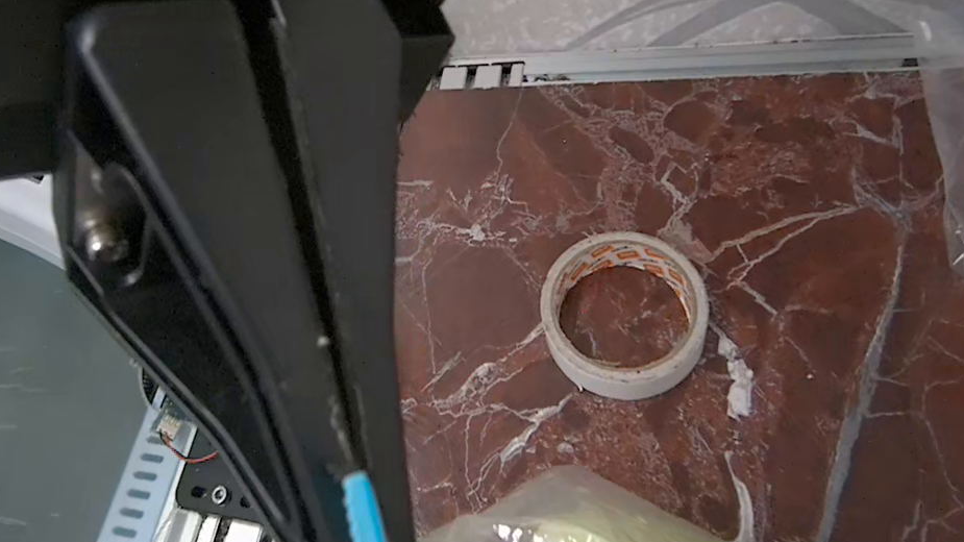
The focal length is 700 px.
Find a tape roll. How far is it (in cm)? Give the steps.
Position in the image: (600, 252)
Endpoints: (624, 232), (624, 398)
Apparent size = 398 − 232 = 166 px
True size ≈ 9.6 cm
Distance = focal length × true size ÷ apparent size = 700 × 9.6 ÷ 166 = 40.5 cm
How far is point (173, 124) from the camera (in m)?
0.089
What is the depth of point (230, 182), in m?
0.091
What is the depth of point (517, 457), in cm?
40.3
